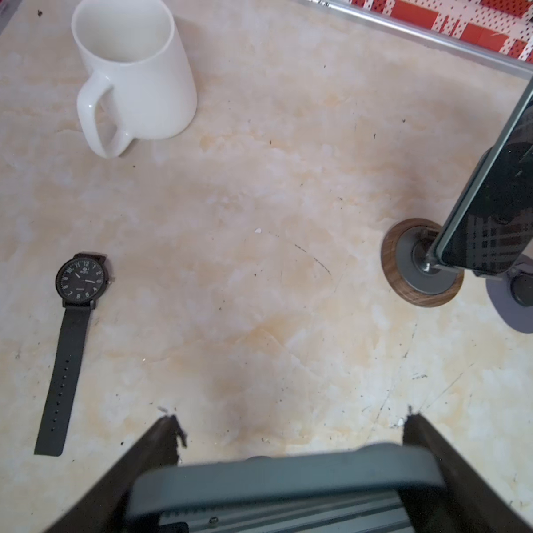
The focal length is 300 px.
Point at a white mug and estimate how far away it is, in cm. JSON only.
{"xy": [140, 82], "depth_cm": 25.0}
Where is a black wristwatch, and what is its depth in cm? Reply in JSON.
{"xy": [84, 274], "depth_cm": 26.7}
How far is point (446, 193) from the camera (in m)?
0.36
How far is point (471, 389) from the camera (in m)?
0.30
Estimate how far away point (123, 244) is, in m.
0.29
